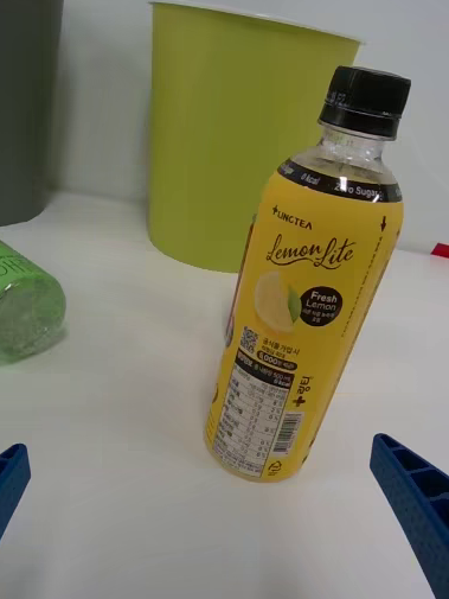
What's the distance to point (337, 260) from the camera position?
It's about 19.1cm away.

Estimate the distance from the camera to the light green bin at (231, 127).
Looks like 41.2cm.

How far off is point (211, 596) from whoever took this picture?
The camera is 19.9cm from point (211, 596).

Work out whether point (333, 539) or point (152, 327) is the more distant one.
point (152, 327)

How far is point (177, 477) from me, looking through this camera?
The camera is 25.1cm from point (177, 477).

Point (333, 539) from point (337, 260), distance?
About 14.7cm apart.

